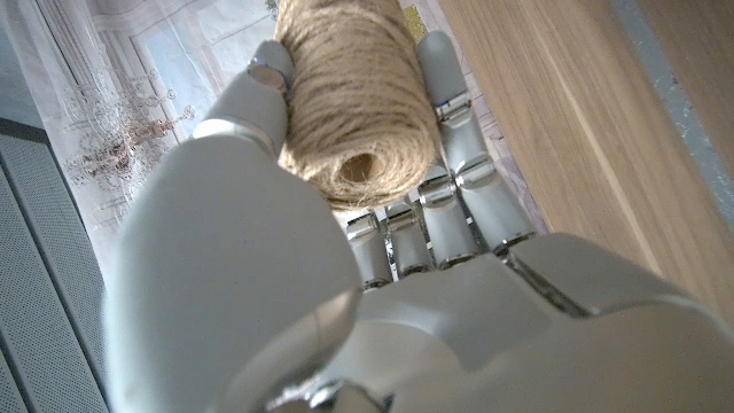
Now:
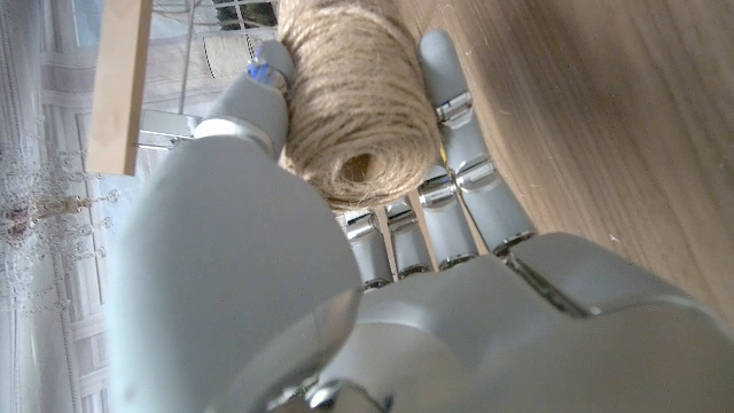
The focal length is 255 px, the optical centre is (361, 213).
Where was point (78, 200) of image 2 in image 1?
[161, 124]
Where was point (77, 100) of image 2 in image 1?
[124, 21]
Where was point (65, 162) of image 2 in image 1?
[138, 88]
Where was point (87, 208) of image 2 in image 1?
[171, 130]
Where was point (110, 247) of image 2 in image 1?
hidden
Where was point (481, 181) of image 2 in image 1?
moved
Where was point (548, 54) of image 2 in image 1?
out of view
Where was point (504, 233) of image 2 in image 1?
moved
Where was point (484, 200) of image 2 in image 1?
moved
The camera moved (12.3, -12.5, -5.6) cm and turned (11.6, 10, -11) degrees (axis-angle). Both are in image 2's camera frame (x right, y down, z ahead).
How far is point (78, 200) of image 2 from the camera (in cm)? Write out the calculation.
Same point in image 1: (161, 124)
Lens distortion: small, but non-square pixels can throw off triangulation
Estimated depth ≈ 52.8 cm
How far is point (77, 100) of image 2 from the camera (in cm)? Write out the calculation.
Same point in image 1: (124, 21)
Lens distortion: small, but non-square pixels can throw off triangulation
Estimated depth ≈ 57.2 cm
